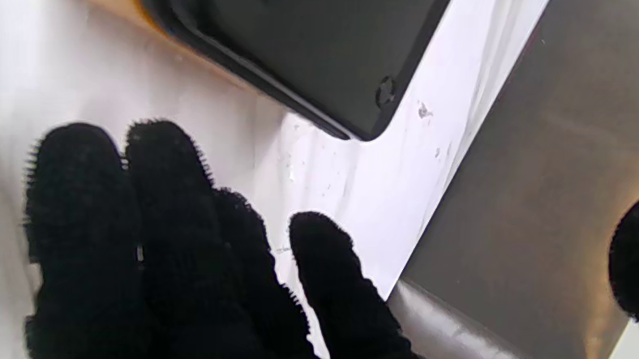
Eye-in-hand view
Prompt: Does the spot at (350, 326) or the spot at (92, 298) sit farther from the camera?
Response: The spot at (350, 326).

Prompt: Compute the depth of the spot at (100, 109) in camera coordinates.
Response: 165 millimeters.

Prompt: Checking: how far is the spot at (465, 106) from my camera right now?
Response: 397 millimeters.

Prompt: Given the spot at (25, 126) and the spot at (45, 240), return the one farther from the camera.
Response: The spot at (25, 126).

Prompt: Can you tell if the spot at (426, 203) is more than 200 millimeters away from the camera?
Response: Yes.

Prompt: Give an estimate of the distance between the spot at (45, 240) and the spot at (92, 298).
Response: 15 millimeters.

Prompt: how far away is the spot at (350, 326) from the spot at (100, 109)
Response: 121 millimeters.

